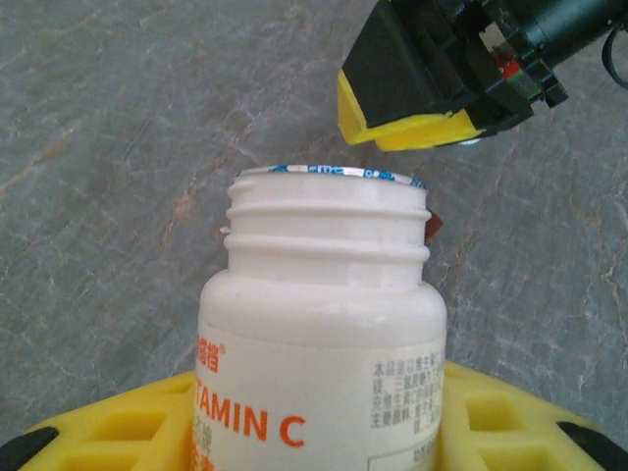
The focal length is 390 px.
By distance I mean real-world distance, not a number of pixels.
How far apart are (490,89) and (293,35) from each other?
245 mm

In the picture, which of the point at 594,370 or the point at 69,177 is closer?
the point at 594,370

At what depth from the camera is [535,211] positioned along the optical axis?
0.273m

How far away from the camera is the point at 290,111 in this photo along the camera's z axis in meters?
0.300

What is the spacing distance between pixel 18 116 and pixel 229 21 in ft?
0.637

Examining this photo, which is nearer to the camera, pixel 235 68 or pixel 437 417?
pixel 437 417

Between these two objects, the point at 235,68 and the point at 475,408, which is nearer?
the point at 475,408

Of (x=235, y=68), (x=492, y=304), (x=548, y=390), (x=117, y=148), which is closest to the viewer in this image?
(x=548, y=390)

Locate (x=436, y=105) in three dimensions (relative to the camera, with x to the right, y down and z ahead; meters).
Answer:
(0.055, -0.057, 0.166)

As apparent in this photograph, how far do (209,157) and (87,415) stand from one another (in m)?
0.221

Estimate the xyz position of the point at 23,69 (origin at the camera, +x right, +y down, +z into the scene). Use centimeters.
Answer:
(-21.9, -12.8, 29.3)

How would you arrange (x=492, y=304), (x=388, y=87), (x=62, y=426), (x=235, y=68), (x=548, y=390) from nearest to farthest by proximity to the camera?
(x=62, y=426)
(x=388, y=87)
(x=548, y=390)
(x=492, y=304)
(x=235, y=68)

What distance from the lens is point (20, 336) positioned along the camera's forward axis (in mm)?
193

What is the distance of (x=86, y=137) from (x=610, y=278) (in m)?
0.364

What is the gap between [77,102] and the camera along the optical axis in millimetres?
281

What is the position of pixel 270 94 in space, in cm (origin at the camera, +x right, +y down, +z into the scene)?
(-3.1, -11.3, 30.8)

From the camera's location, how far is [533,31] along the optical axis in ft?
0.513

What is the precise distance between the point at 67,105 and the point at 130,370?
0.204 metres

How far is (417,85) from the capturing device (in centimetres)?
16.8

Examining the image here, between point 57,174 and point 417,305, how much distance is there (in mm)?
263

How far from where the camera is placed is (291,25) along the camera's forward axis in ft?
1.190

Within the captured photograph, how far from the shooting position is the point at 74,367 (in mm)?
188

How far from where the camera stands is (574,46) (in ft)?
0.532
